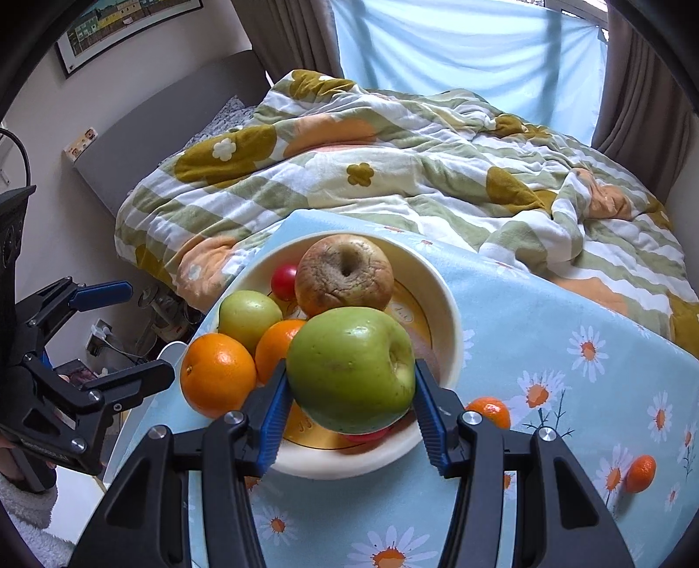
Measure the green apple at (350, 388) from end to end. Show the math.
Actual span ≈ 4.8 cm
Edges: (350, 306), (350, 434)
Span in pixels = 434 - 306 = 128 px
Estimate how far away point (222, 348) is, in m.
0.152
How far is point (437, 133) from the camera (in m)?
0.641
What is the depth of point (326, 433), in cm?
17.9
